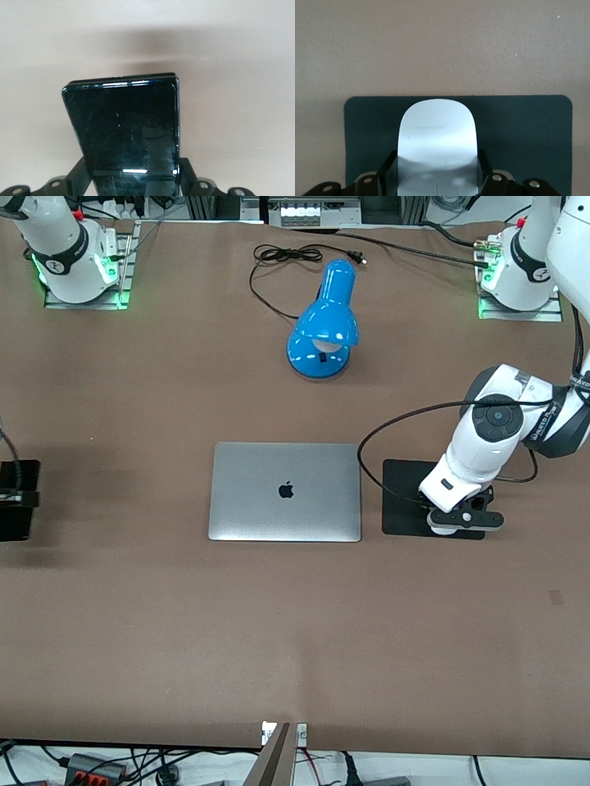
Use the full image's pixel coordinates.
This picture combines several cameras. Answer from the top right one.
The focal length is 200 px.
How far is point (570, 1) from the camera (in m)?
0.170
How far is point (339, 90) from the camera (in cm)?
18.1
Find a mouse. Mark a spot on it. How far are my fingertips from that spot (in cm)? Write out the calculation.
Where the fingertips would meet: pixel (438, 159), depth ≈ 16.4 cm
Mouse: pixel (438, 143), depth ≈ 14.6 cm
Forward = object depth - fingertip depth = 14.6 - 16.4 = -1.8 cm
Right of the fingertips ≈ 0.1 cm
Down from the fingertips ≈ -1.8 cm
Straight-line distance = √(forward² + right² + down²) = √((-1.8)² + 0.1² + (-1.8)²) = 2.5 cm
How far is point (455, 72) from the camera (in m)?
0.176
